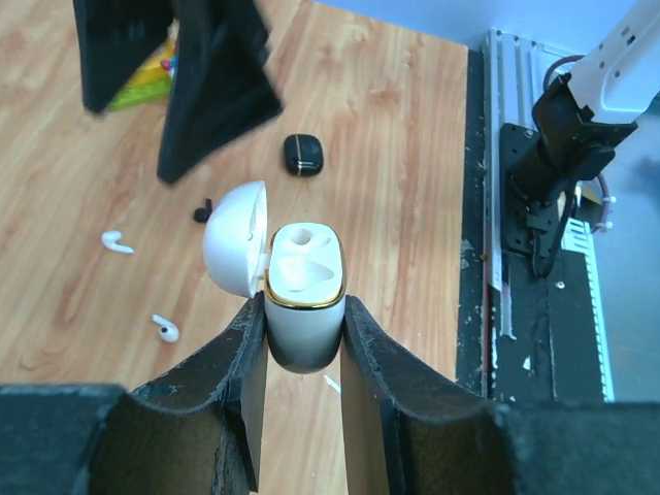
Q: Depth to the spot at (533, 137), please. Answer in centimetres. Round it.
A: Approximately 60 centimeters
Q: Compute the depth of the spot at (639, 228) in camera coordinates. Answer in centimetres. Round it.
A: Approximately 58 centimeters
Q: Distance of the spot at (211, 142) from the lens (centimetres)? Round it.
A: Approximately 24 centimeters
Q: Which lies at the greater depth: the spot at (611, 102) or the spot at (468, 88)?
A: The spot at (468, 88)
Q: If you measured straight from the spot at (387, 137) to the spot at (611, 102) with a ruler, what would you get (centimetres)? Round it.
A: Approximately 24 centimeters
